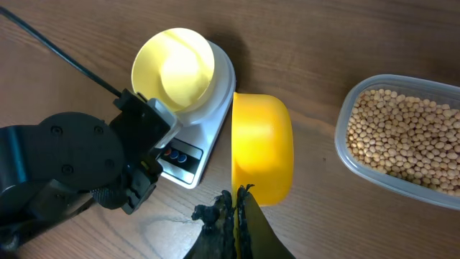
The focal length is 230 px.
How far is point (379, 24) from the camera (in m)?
0.337
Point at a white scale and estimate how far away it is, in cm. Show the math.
Position in the image: (184, 157)
Endpoints: (174, 181), (227, 56)
Span in the image = sqrt((227 - 174)^2 + (181 - 56)^2) = 136 px
True span ≈ 20.4 cm
Depth = focal length * true span / span in the image = 230 * 20.4 / 136 = 34.5 cm
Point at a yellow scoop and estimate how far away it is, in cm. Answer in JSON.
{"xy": [262, 143], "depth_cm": 10.5}
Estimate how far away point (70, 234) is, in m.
0.393
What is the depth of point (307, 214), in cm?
31.3
